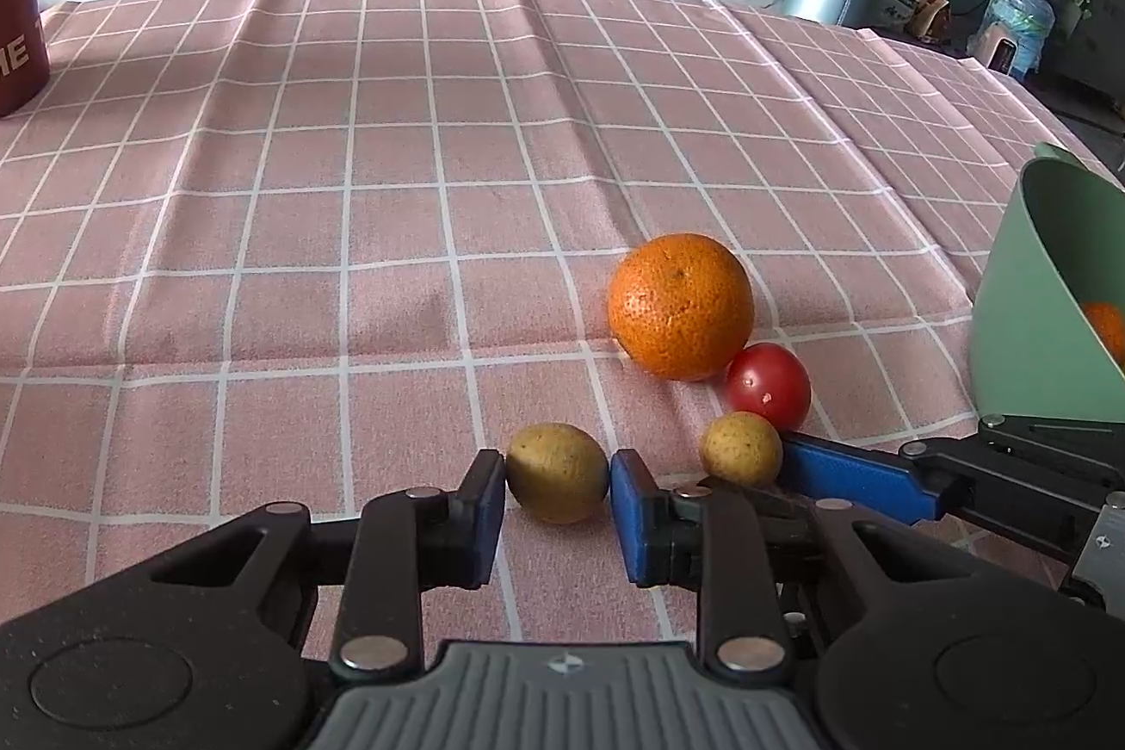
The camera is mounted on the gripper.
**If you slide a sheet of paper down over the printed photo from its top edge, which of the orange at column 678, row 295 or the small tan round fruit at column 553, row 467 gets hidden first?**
The orange

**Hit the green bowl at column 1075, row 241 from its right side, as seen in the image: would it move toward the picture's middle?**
Yes

